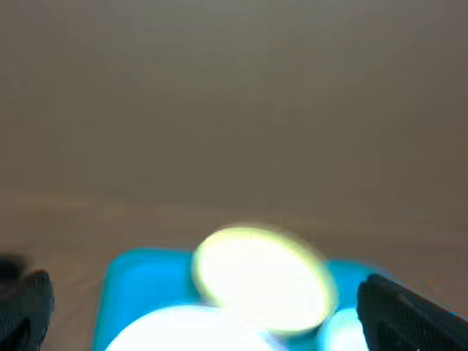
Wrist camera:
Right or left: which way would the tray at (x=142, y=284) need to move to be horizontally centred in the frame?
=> right
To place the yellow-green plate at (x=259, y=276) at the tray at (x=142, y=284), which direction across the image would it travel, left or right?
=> left
